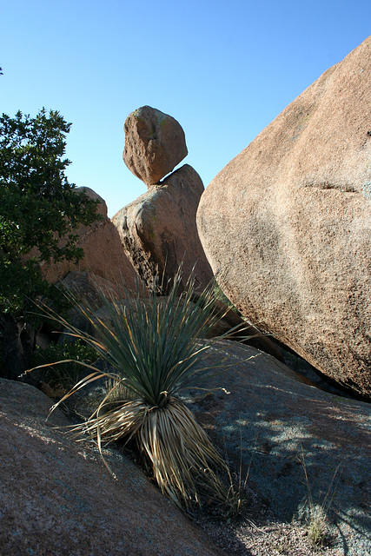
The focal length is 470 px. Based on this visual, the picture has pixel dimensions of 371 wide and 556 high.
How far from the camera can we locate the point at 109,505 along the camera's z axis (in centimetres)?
270

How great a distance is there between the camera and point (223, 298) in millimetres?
8164

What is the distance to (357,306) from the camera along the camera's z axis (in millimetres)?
4711

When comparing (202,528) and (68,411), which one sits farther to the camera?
(68,411)

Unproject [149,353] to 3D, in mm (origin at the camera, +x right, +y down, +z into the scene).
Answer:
(-291, 599, 3727)

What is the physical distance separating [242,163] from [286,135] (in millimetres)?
616

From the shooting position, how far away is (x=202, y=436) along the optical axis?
3625mm

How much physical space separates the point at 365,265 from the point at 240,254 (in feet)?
5.20

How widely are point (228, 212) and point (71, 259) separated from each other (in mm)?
1948

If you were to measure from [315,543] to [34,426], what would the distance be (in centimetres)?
208

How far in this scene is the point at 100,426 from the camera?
3689 mm

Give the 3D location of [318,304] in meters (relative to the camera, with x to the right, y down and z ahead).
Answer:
(1.43, 0.29, 5.05)

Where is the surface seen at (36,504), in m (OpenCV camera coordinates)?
(-0.77, 1.17, 2.42)

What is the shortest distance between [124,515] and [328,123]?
4.16 metres

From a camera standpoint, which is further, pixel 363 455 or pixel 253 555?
pixel 363 455

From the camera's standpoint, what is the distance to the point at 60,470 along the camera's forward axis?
2.84 meters

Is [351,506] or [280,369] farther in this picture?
[280,369]

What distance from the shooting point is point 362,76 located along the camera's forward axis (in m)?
4.86

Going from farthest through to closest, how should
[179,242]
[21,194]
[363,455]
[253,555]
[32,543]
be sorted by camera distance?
[179,242] → [21,194] → [363,455] → [253,555] → [32,543]

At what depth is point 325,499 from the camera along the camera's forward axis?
3068 mm

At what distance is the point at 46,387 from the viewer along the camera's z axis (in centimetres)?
509

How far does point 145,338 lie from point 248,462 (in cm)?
125

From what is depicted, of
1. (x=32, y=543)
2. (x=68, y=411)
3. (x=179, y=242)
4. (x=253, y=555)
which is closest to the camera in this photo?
(x=32, y=543)
